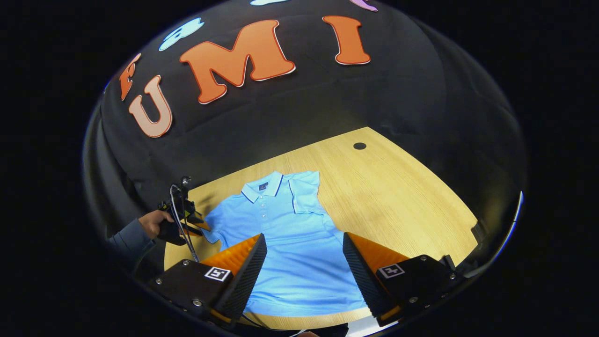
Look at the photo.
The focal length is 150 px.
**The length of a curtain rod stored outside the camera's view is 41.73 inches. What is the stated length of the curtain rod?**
The stated length of the curtain rod is 41.73 inches.

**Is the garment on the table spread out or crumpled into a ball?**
The garment is spread out on the table.

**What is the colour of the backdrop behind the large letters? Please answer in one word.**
Black

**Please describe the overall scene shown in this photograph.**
A wide-angle view shows a short-sleeved collared shirt laid on a light wooden table, with the two jaws of a gripper in the foreground. A hand holding a device is visible at the left. Behind the table, large colourful letters are displayed on a dark backdrop.

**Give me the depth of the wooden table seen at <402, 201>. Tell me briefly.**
From the viewpoint of this photo, the wooden table seen at <402, 201> is 329 millimeters away.

